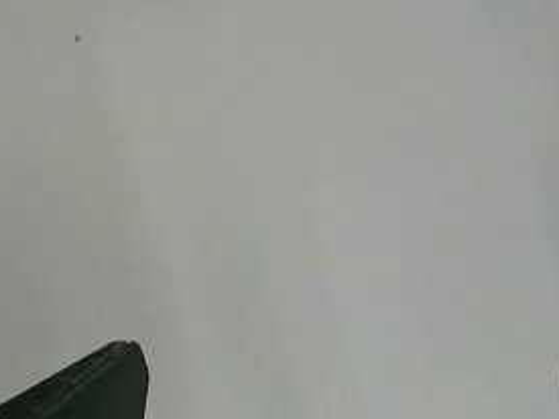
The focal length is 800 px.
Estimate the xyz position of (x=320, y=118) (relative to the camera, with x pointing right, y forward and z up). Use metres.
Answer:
(0.023, 0.445, 0.050)

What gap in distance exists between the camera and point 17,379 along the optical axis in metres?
0.302

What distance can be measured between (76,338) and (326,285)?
0.447 feet

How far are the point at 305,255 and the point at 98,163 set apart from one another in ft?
0.374

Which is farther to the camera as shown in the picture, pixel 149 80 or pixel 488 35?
pixel 488 35

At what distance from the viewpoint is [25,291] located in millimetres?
316

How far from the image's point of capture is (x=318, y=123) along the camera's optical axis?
1.453 feet

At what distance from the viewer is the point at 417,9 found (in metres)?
0.537

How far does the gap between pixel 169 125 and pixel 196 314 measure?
0.300 ft

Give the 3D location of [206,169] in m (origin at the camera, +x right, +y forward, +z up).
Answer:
(-0.034, 0.387, 0.018)

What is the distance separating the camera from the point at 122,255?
345mm

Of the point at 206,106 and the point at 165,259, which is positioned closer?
the point at 165,259

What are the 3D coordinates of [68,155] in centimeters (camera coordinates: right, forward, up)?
(-8.9, 34.6, 2.2)

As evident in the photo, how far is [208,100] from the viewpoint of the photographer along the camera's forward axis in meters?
0.402

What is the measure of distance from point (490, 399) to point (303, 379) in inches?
5.41

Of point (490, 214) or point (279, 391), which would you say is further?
point (490, 214)

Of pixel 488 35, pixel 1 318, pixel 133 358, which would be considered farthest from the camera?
pixel 488 35

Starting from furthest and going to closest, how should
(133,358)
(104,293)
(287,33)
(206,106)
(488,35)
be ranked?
(488,35)
(287,33)
(206,106)
(104,293)
(133,358)

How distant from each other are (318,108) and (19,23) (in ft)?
0.537

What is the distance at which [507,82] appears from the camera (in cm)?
57.4

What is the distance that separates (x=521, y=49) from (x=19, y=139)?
405 mm

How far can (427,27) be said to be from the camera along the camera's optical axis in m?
0.536

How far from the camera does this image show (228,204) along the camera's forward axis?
388 mm
